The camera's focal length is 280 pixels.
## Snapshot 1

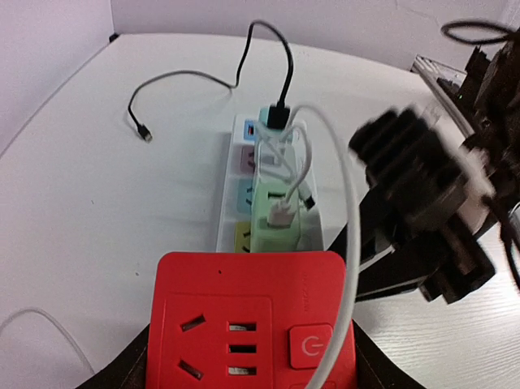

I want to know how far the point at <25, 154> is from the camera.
Roughly 26.7 centimeters.
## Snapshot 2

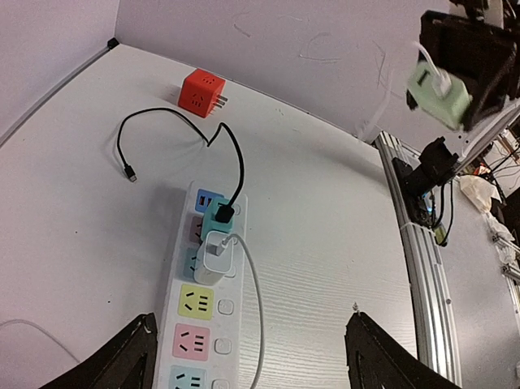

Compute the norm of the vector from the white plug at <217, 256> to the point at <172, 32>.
approx 54.4 centimeters
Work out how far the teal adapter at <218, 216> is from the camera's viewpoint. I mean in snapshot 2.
Close to 26.5 centimeters.
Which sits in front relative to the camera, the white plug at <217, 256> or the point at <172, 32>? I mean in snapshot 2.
Looks like the white plug at <217, 256>.
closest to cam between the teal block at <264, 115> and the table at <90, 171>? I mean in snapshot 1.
Pretty sure it's the teal block.
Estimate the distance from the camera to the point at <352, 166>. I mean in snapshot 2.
I'd estimate 56.8 centimeters.
